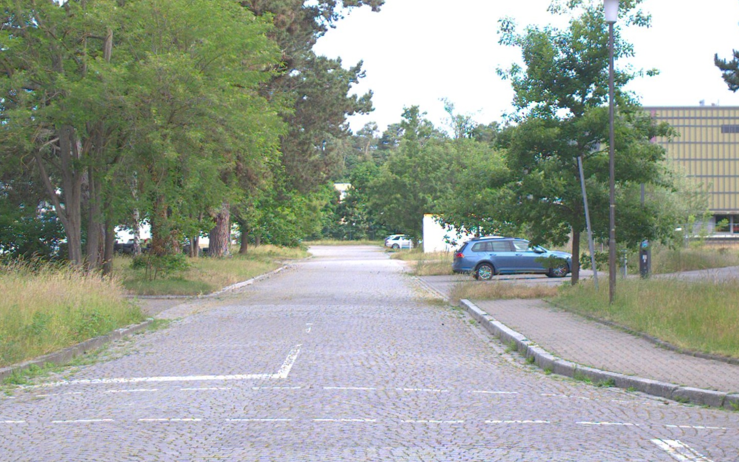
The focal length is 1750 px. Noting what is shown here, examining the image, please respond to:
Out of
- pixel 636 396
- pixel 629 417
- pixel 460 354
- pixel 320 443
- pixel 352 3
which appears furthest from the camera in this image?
pixel 352 3

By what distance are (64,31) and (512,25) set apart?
11.8m

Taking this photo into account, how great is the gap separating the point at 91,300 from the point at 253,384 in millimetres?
9177

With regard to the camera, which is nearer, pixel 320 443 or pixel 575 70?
pixel 320 443

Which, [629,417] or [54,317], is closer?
[629,417]

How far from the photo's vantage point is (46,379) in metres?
19.0

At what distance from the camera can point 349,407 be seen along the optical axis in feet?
49.7

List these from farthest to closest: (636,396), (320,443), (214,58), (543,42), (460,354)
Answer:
(214,58) → (543,42) → (460,354) → (636,396) → (320,443)

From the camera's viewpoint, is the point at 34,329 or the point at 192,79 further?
the point at 192,79

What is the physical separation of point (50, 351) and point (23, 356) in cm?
164

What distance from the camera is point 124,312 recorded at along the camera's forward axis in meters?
27.4

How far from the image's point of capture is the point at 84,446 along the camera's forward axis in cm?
1235

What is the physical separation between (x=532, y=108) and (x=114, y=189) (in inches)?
491

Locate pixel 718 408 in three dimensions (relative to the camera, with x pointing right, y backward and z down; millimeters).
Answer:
(3319, -16692, 1676)

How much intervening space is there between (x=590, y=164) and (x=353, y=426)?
28.0 metres

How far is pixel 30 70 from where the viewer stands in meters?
45.6

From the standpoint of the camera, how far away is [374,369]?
1942 cm

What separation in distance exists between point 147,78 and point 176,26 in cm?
275

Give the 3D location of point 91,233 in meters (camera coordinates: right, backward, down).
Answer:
(-7.37, -46.30, 0.05)

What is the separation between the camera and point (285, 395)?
1606 centimetres

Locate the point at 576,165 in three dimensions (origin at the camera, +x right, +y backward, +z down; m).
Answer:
(4.84, -40.97, -1.52)

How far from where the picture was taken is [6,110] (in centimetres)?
5059

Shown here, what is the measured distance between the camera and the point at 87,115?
43.1 meters
